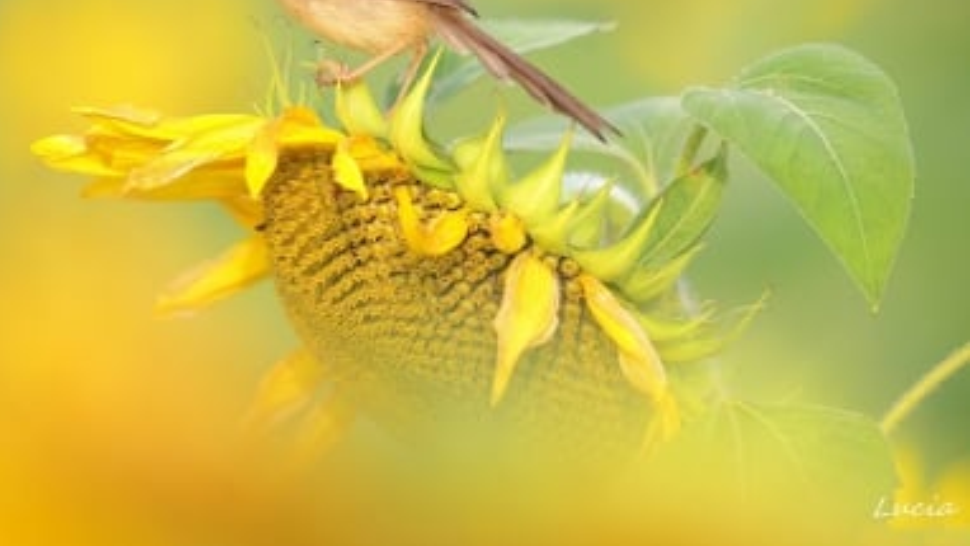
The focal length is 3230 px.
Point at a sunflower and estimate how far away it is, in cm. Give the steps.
Pixel: (430, 270)
Edges: (39, 143), (709, 351)
Apparent size = √((709 - 39)² + (351 - 143)²) = 702 px
True size ≈ 17.9 cm
Distance from the camera = focal length × true size / apparent size = 3230 × 17.9 / 702 = 82.4 cm
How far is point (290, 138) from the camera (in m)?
0.84
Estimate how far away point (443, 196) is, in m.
0.83
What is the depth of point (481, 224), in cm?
82.9
